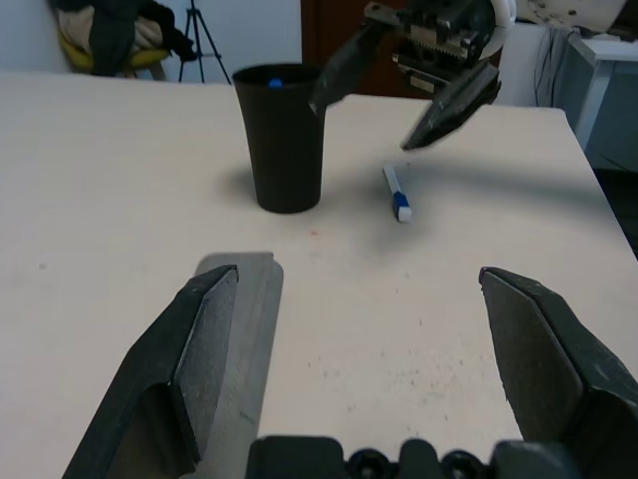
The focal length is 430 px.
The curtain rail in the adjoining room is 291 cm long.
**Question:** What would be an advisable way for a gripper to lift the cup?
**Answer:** It should grasp the sides gently and keep the cup upright so that nothing inside spills out.

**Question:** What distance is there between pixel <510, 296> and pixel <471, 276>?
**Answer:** 21.6 cm

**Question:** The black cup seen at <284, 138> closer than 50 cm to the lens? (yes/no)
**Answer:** yes

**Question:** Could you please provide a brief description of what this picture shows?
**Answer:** The picture shows a pale tabletop bearing a black cup, a white and blue marker-like object and a flat grey piece, with dark gripper fingers in the foreground and another robotic gripper above the table.

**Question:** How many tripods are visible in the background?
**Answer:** One tripod is visible in the background.

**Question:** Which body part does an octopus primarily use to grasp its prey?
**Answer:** An octopus primarily uses its sucker-lined arms to grasp its prey.

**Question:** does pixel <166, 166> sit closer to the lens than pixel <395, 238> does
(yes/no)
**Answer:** no

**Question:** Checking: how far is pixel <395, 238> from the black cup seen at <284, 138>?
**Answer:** 12.0 cm

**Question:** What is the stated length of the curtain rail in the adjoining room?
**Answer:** The curtain rail is stated to be 291 cm long.

